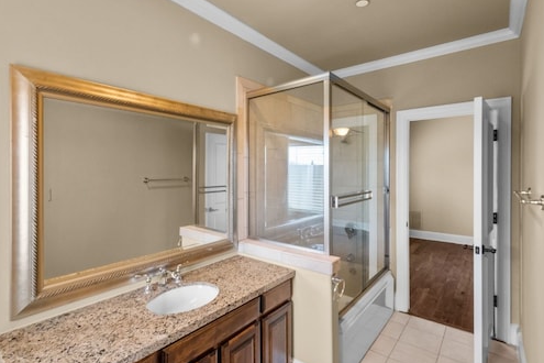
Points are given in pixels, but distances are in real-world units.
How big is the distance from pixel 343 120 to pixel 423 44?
1.14 m

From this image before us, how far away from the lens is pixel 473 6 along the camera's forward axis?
203cm

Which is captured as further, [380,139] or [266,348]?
[380,139]

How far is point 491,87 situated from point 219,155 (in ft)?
8.03

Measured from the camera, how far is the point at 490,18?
2195 millimetres

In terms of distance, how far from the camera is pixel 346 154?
98.1 inches

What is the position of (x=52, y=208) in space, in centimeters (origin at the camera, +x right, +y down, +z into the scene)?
(-105, 13, 129)

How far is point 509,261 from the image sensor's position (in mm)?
2491

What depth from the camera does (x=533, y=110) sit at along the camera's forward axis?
1.74 m

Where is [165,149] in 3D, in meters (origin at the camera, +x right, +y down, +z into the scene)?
(-0.69, -0.21, 1.76)

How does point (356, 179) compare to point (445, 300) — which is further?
point (445, 300)

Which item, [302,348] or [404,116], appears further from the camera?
[404,116]

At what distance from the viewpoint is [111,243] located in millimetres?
1521

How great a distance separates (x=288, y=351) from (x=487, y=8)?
2.82m

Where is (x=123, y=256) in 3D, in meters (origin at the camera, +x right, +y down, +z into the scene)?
(-0.84, 0.42, 1.56)

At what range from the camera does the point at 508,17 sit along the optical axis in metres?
2.18

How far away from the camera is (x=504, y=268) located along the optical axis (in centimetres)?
251

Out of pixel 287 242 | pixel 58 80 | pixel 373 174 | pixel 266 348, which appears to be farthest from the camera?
pixel 373 174

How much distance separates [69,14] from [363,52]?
8.07 feet

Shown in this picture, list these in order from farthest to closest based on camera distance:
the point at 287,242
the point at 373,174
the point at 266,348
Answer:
1. the point at 373,174
2. the point at 287,242
3. the point at 266,348

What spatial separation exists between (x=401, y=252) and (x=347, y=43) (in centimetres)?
216

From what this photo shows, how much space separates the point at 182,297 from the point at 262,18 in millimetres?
2066

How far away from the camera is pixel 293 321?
2.00m
